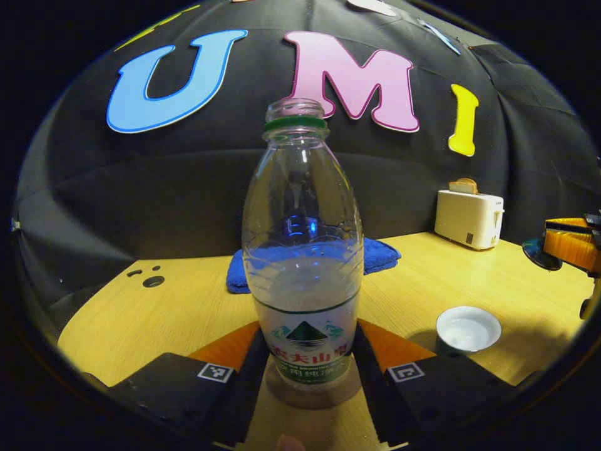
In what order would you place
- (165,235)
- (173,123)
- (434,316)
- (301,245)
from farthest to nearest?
(165,235) → (173,123) → (434,316) → (301,245)

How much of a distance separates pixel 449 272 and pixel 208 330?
425 mm

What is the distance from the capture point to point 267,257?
8.7cm

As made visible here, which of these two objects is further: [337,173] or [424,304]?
[424,304]

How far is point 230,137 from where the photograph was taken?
12.53 inches

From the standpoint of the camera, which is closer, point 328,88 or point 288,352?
point 288,352

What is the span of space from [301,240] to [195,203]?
13.79 inches

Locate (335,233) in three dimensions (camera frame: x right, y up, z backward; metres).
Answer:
(0.015, -0.004, -0.087)

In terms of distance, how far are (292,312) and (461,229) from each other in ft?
1.827

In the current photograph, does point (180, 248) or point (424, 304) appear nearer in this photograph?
point (424, 304)

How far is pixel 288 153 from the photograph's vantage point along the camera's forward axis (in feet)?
0.283

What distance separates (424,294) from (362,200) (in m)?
0.267

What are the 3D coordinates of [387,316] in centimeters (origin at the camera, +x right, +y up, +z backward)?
(11.2, -13.3, -21.8)

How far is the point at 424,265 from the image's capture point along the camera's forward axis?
345 mm

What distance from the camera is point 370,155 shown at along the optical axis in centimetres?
39.3

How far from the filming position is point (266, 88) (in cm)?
28.9

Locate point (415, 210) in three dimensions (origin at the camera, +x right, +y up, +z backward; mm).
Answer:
(316, 49, -488)

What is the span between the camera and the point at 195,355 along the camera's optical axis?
0.255 feet

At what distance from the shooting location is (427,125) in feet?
1.263

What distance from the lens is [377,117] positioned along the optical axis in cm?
35.4

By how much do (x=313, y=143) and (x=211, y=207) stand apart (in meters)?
0.335

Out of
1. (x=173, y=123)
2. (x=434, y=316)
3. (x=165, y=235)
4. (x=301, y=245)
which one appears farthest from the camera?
(x=165, y=235)

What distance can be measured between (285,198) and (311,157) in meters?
0.025
